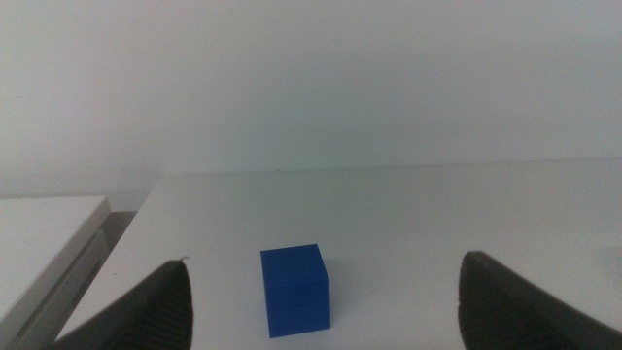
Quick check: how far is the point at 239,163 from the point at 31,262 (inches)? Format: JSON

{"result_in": 11}

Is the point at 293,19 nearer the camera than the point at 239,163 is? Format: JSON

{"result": true}

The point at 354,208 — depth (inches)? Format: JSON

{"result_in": 21}

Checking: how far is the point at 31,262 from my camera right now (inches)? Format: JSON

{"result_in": 18}

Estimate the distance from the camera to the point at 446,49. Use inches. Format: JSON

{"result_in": 22}

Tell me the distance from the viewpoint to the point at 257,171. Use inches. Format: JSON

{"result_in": 25}

